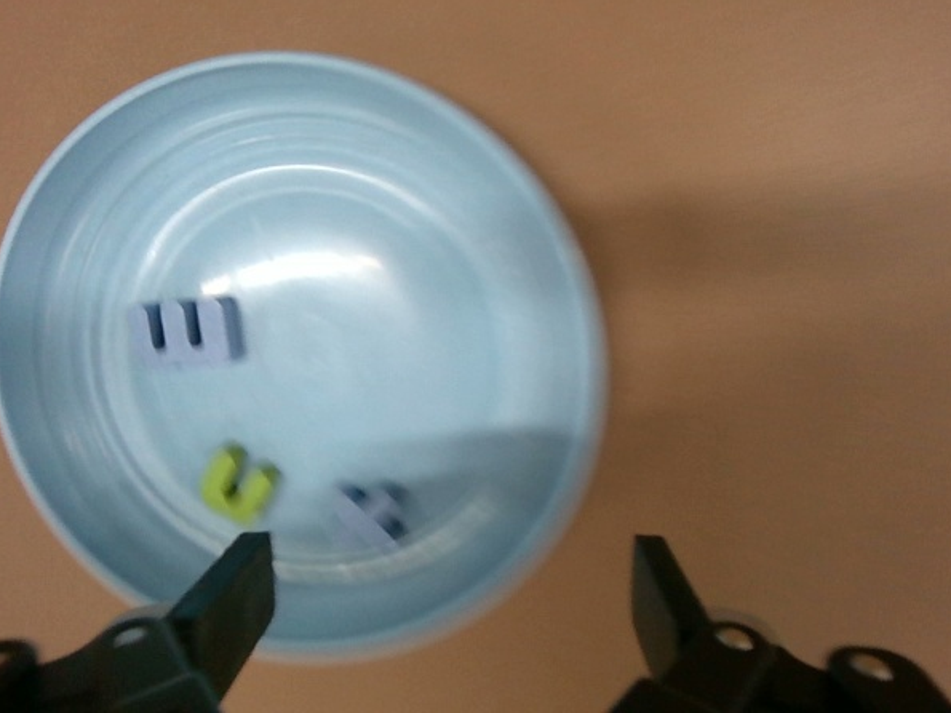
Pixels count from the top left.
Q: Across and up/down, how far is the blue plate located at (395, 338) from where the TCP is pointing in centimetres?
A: Left: 2.3 cm, then up: 5.7 cm
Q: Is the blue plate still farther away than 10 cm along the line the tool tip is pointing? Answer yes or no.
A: No
